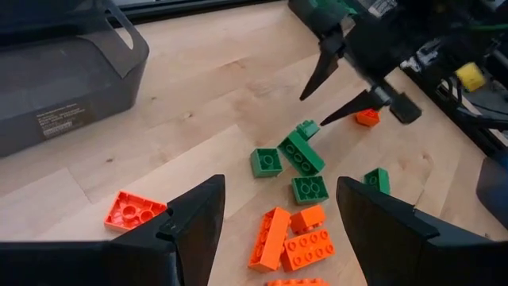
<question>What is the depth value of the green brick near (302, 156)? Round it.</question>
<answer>Roughly 14 inches from the viewpoint.</answer>
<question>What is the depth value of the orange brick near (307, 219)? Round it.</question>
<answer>Roughly 12 inches from the viewpoint.</answer>
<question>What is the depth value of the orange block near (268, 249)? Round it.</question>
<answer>Roughly 10 inches from the viewpoint.</answer>
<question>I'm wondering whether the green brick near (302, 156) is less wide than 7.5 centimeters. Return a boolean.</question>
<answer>True</answer>
